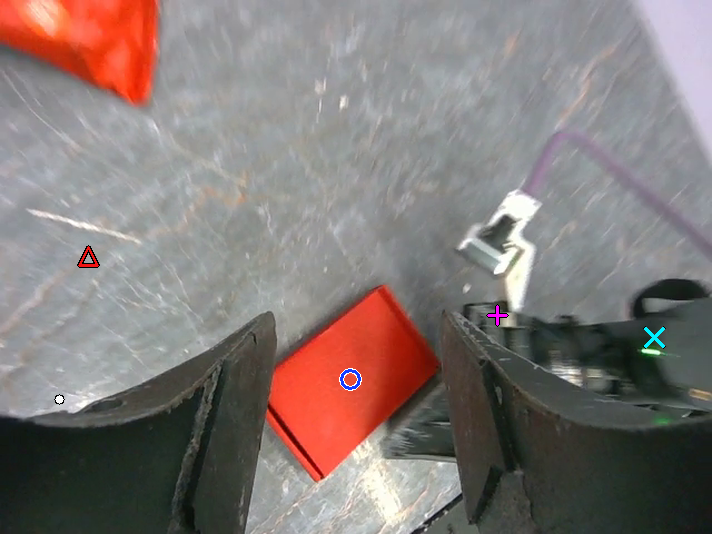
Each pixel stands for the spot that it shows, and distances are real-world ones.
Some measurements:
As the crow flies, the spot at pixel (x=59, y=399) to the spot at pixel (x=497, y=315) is 0.28 m.
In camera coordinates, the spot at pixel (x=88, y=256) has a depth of 0.29 m.
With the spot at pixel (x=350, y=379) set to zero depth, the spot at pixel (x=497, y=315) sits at -0.06 m.
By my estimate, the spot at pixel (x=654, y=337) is 0.22 m from the camera.
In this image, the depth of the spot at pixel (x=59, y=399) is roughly 0.27 m.
